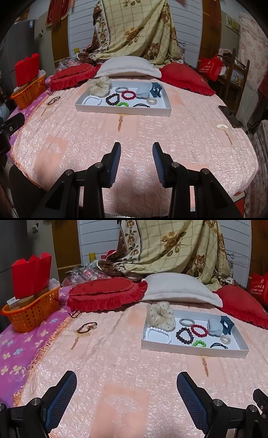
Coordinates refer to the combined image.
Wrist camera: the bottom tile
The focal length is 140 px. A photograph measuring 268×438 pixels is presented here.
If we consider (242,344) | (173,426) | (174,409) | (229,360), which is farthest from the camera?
(242,344)

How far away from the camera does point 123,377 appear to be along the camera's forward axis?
0.30 m

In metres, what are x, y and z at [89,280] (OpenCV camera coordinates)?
(-0.352, -0.392, 1.037)

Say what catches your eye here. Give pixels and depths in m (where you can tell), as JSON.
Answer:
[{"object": "shallow white tray", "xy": [194, 351], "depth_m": 0.351}, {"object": "brown bracelet", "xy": [86, 327]}, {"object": "orange basket", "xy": [31, 316], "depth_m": 0.464}]

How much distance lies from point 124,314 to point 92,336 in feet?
0.51

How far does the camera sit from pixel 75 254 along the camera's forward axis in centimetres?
124.5

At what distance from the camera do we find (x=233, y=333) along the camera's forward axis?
427mm

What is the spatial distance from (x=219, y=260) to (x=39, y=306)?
131.1cm

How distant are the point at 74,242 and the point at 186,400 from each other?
5.205 ft

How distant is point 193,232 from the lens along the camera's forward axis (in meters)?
0.84

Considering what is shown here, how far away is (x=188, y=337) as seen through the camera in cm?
42.0

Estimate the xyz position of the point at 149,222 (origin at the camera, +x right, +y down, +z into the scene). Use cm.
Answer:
(14.1, -88.6, 91.8)

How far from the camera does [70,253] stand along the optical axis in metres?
1.24

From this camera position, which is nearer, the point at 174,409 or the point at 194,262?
the point at 174,409

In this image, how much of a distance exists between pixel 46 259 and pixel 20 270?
13.0 cm

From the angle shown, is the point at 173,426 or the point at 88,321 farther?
the point at 88,321

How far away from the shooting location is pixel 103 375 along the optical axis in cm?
30.7

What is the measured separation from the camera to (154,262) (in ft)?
3.44
